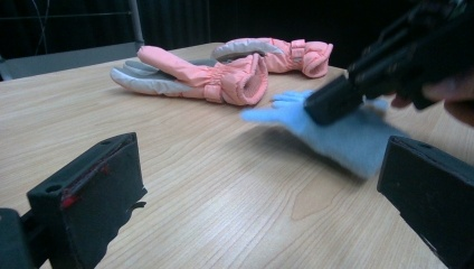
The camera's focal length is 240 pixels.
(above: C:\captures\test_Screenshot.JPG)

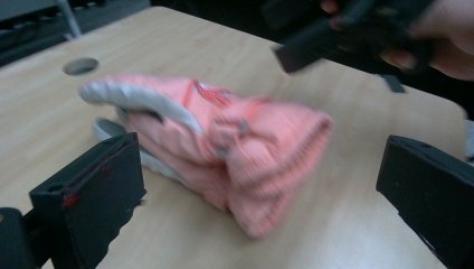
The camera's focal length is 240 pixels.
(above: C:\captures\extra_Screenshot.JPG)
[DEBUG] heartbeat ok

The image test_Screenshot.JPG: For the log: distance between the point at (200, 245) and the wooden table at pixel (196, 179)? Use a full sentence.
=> The actual distance between the point at (200, 245) and the wooden table at pixel (196, 179) is close to 2.3 inches.
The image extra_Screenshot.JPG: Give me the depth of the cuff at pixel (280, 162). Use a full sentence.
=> As far as I can tell, the cuff at pixel (280, 162) is 6.2 inches from the camera.
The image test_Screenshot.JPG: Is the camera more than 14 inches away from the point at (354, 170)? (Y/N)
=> N.
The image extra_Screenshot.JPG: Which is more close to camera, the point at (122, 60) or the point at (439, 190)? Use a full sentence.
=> Comparing the point at (122, 60) with the point at (439, 190), the nearer to the camera is the point at (439, 190).
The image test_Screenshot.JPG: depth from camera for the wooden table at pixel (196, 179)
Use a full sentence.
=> The camera sees the wooden table at pixel (196, 179) at a depth of 7.6 inches.
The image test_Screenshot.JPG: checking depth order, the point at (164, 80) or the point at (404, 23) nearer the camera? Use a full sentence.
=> Looking at the point at (164, 80) and the point at (404, 23), the camera sits closer to the point at (404, 23).
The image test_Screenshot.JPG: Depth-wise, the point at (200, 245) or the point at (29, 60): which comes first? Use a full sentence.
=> Of the point at (200, 245) and the point at (29, 60), the shallower in depth is the point at (200, 245).
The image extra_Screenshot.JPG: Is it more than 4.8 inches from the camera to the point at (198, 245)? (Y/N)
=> Y.
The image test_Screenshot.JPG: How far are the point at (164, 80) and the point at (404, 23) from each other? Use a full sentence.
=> The distance separating the point at (164, 80) and the point at (404, 23) is roughly 10.2 inches.
